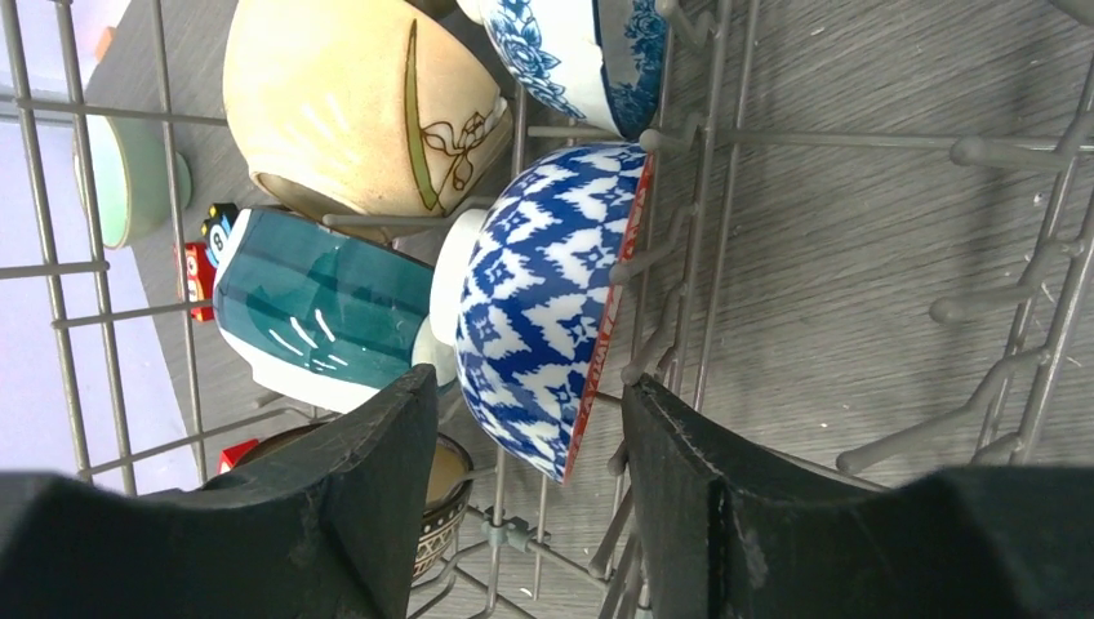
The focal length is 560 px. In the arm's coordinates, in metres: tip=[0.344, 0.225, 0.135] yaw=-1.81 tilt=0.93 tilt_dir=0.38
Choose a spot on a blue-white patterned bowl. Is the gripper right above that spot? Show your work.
Blue-white patterned bowl: pixel (579, 48)
Spot straight below the gripper: (528, 384)
Error right in the image ≈ 0.010 m
Error up in the image ≈ 0.086 m
Image right, in the arm's axes = (cos(yaw), sin(yaw)) = (cos(-1.81), sin(-1.81)) = (-0.237, -0.972)
Image up, in the arm's axes = (-sin(yaw), cos(yaw)) = (0.972, -0.237)
Move = error right × image right + error up × image up = 0.010 × (-0.237, -0.972) + 0.086 × (0.972, -0.237) = (0.081, -0.030) m
Target = tip + move = (0.344, 0.225) + (0.081, -0.030) = (0.425, 0.195) m
Length of the move = √(0.081² + (-0.030)²) = 0.086 m
Lined up (within 0.02 m)? 0.086 ≥ 0.02, so no
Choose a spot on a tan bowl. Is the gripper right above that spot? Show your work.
Tan bowl: pixel (370, 121)
Spot straight below the gripper: (528, 384)
Error right in the image ≈ -0.073 m
Error up in the image ≈ 0.077 m
Image right, in the arm's axes = (cos(yaw), sin(yaw)) = (cos(-1.81), sin(-1.81)) = (-0.237, -0.972)
Image up, in the arm's axes = (-sin(yaw), cos(yaw)) = (0.972, -0.237)
Move = error right × image right + error up × image up = -0.073 × (-0.237, -0.972) + 0.077 × (0.972, -0.237) = (0.092, 0.053) m
Target = tip + move = (0.344, 0.225) + (0.092, 0.053) = (0.436, 0.278) m
Length of the move = √(0.092² + 0.053²) = 0.106 m
Lined up (within 0.02 m)? 0.106 ≥ 0.02, so no
